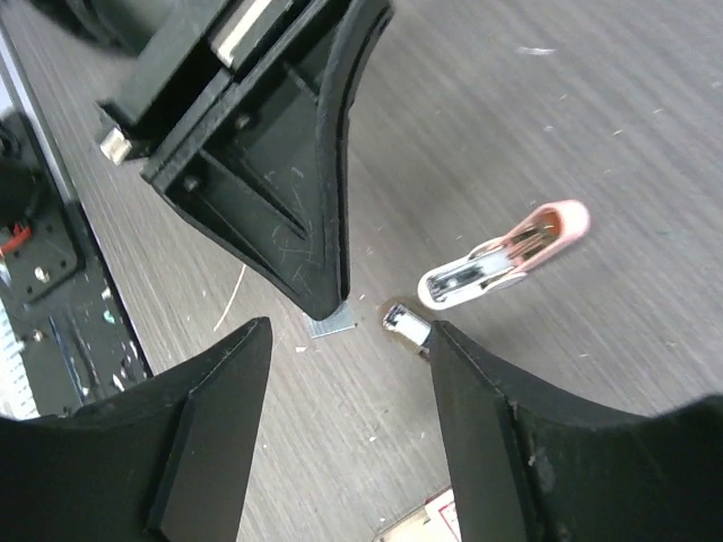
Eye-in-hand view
Q: The pink stapler at (503, 260) — how wide is it in reality?
A: 2.9 cm
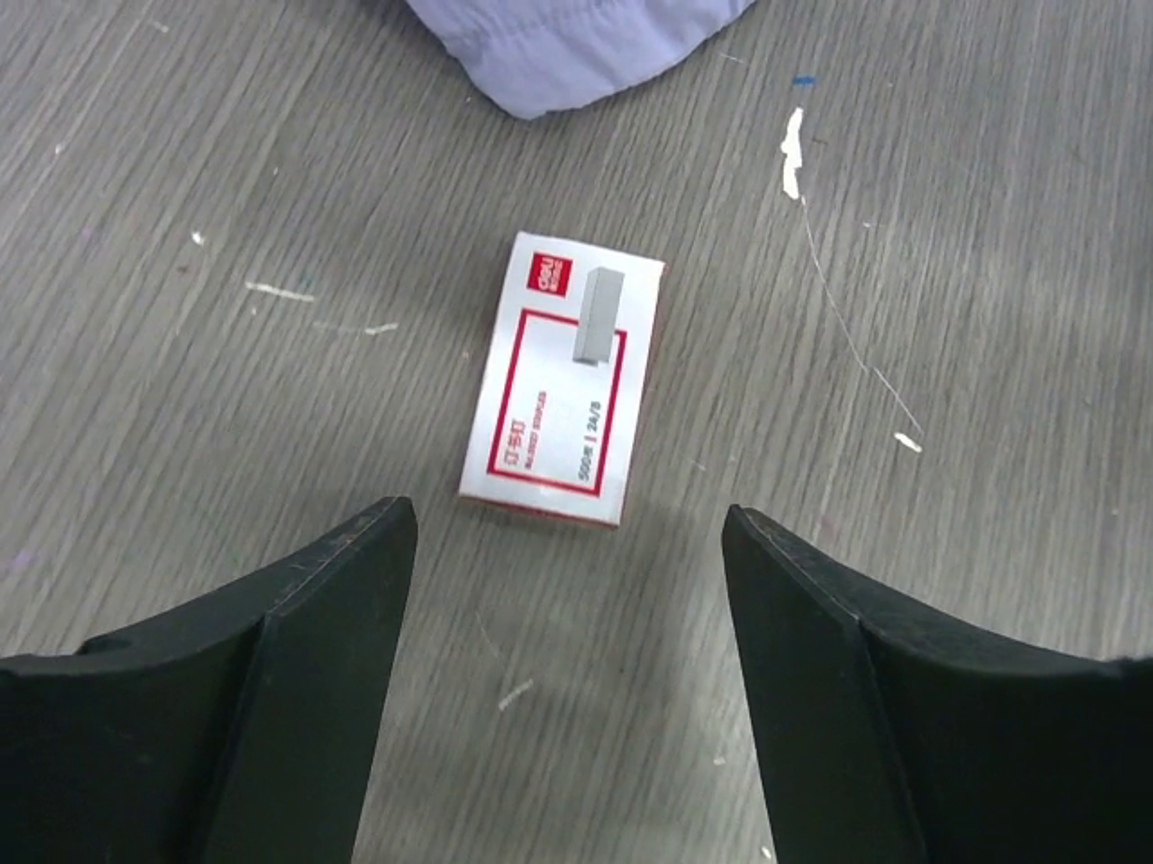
Q: The box at (559, 405) — how wide is it in reality?
A: 3.8 cm
